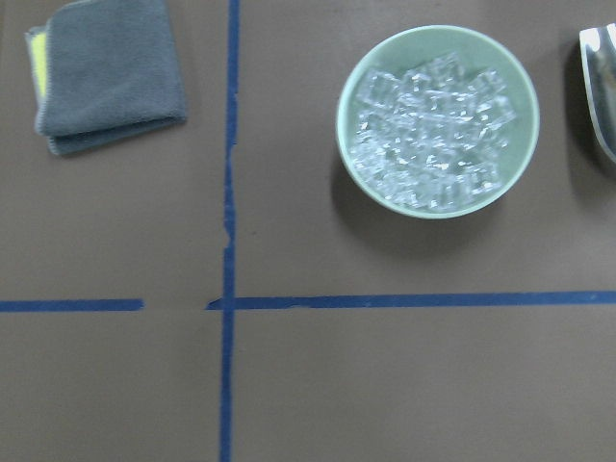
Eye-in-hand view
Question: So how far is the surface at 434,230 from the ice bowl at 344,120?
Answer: That's roughly 115 millimeters.

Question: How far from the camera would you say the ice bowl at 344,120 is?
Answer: 318 millimeters.

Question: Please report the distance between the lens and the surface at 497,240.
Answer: I'd estimate 350 millimeters.

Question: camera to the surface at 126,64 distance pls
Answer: Roughly 379 millimeters.

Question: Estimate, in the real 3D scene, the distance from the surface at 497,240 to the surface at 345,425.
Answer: ~188 millimeters

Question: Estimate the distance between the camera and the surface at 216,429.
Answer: Around 357 millimeters.

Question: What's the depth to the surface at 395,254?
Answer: About 356 millimeters.

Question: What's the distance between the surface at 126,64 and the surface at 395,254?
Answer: ~277 millimeters

